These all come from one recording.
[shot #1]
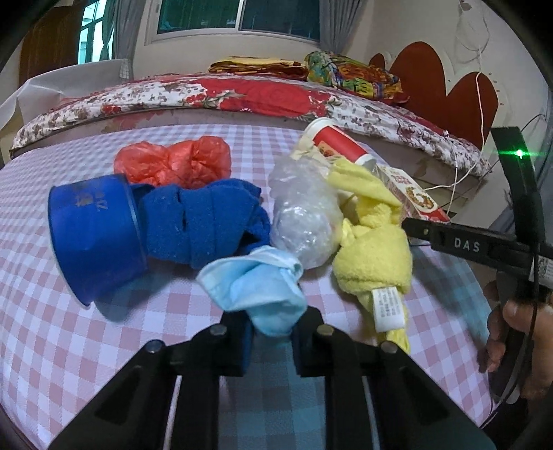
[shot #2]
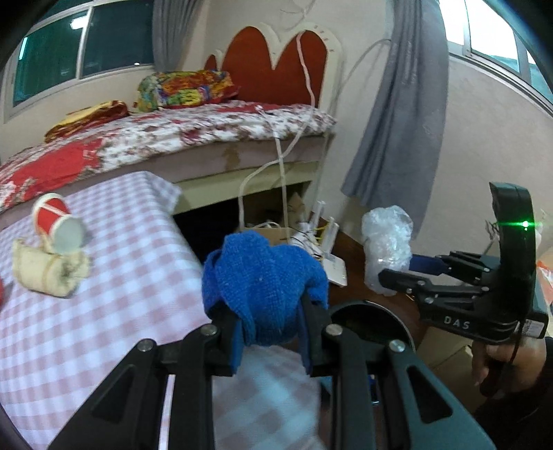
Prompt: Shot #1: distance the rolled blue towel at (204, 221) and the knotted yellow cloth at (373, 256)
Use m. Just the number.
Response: 0.094

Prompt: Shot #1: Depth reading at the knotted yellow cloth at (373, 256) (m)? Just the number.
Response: 0.104

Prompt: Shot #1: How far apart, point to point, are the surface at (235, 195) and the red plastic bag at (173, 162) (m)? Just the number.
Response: 0.073

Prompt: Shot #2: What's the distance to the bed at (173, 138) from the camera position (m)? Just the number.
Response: 0.439

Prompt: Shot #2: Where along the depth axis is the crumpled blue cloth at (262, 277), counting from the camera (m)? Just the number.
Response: 0.098

